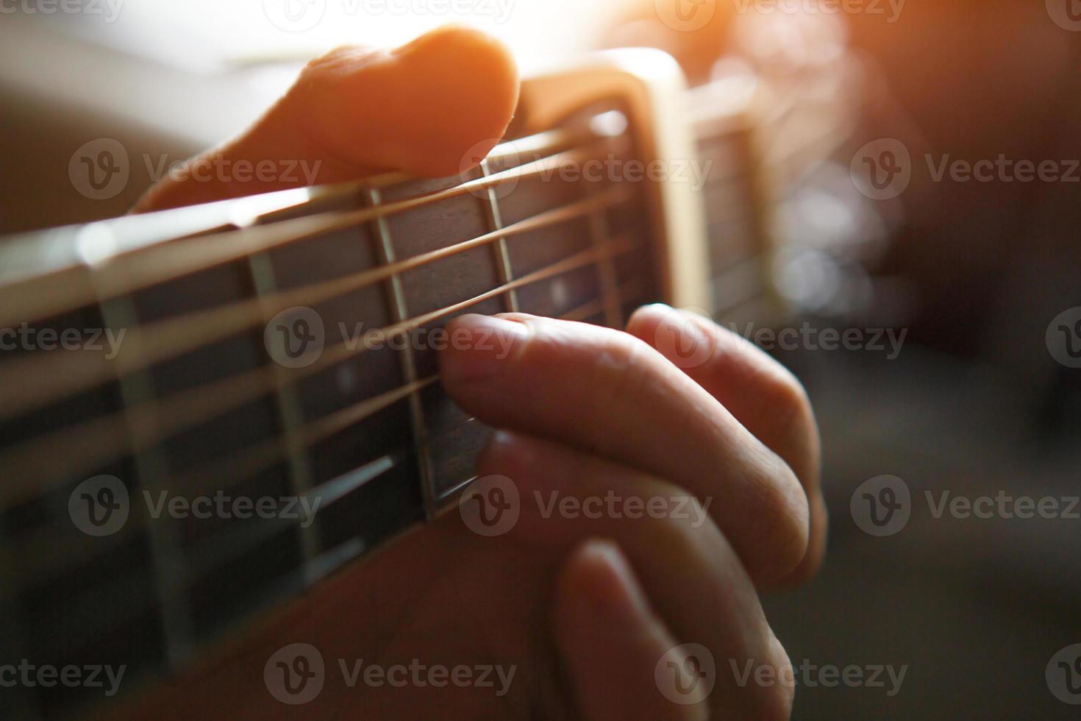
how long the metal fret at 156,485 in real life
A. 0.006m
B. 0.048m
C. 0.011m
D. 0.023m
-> B
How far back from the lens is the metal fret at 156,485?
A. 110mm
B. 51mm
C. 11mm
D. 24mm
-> A
